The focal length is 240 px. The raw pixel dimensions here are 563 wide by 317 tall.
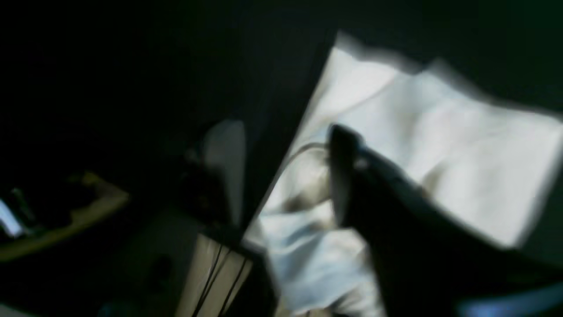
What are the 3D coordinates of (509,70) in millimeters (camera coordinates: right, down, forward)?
(198, -77, 208)

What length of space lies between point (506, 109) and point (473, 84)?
3.5 centimetres

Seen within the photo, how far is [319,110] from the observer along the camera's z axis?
216 mm

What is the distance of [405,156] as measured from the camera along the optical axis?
207 millimetres

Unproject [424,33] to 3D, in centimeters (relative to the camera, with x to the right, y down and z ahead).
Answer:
(12.5, -11.0, 21.0)

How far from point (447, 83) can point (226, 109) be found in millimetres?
199

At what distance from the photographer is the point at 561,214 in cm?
21.7

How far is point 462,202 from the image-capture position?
0.21 m

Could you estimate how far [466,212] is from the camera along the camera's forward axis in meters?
0.21

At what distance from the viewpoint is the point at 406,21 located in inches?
8.30

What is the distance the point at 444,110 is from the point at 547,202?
0.425 feet

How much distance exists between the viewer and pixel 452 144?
0.21 meters

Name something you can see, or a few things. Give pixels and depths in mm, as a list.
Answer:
- T-shirt (462, 145): 211 mm

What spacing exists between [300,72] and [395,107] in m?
0.09

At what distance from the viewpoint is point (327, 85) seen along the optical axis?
216 mm
